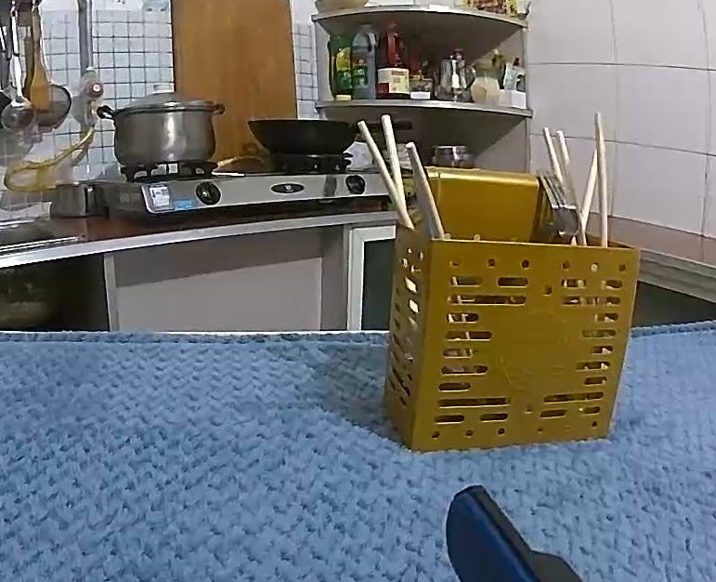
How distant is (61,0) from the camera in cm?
129.6

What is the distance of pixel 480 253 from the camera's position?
318mm

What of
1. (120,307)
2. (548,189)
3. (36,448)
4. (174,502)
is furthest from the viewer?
(120,307)

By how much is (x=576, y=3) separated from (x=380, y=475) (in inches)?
73.93

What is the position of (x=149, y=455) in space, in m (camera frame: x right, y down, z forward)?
(-0.119, 0.096, 0.308)

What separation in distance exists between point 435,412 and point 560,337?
0.301 ft

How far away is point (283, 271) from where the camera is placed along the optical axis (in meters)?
1.35

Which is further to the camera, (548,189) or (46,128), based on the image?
(46,128)

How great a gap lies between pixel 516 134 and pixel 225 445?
1.88 meters

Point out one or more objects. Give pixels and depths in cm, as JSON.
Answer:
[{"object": "pot", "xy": [164, 134], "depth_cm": 121.6}]

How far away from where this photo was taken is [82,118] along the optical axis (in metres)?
1.41

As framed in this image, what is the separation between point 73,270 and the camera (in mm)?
1051

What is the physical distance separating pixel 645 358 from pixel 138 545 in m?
0.50

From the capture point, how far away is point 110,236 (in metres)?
1.02

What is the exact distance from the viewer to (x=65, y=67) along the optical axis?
1344 millimetres

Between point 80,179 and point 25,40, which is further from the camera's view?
point 80,179

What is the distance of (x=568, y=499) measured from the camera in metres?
0.30

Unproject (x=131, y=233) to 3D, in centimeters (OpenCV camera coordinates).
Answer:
(-43.3, -11.6, 104.6)
